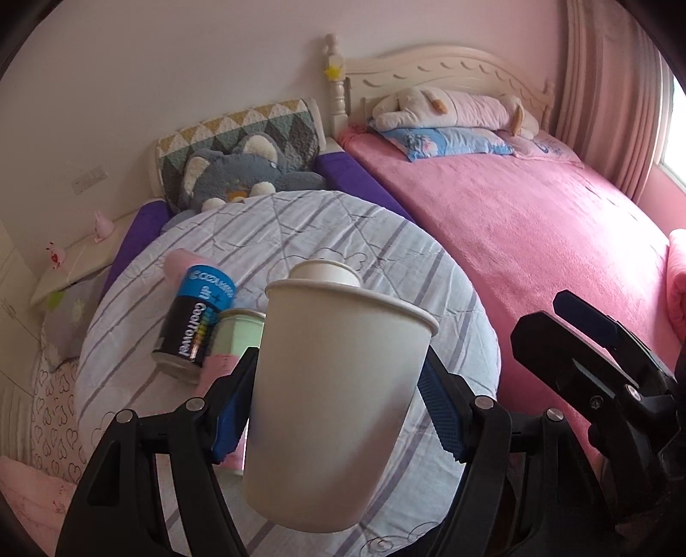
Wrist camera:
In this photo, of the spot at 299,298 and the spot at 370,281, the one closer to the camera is the spot at 299,298.
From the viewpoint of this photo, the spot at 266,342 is 89 mm away.
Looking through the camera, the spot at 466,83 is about 1034 mm away.
